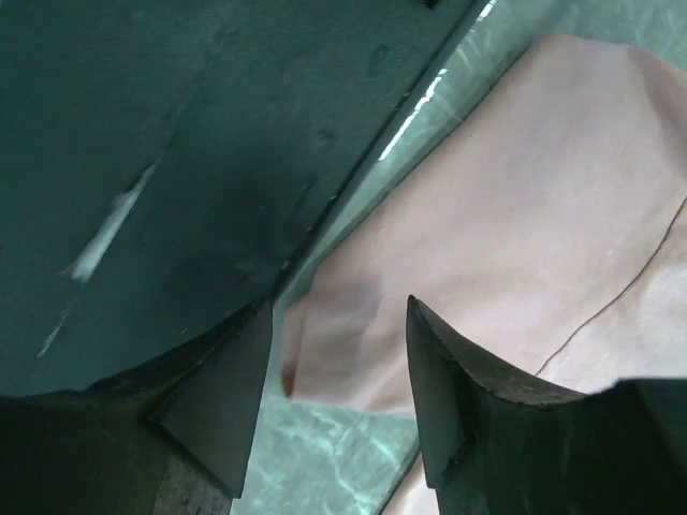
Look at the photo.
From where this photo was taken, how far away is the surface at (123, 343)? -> 168 millimetres
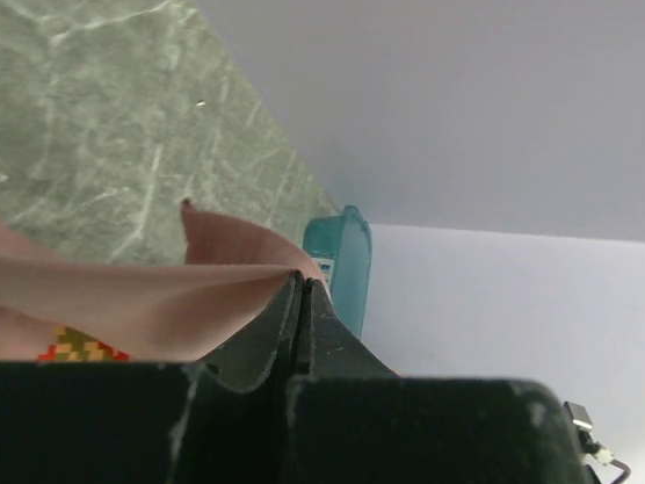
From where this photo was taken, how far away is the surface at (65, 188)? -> 368 millimetres
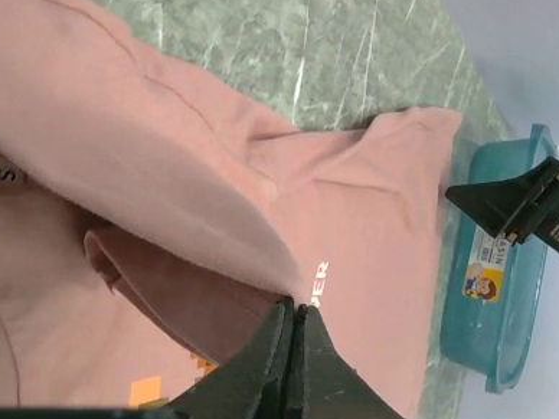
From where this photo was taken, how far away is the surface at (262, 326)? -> 122 millimetres
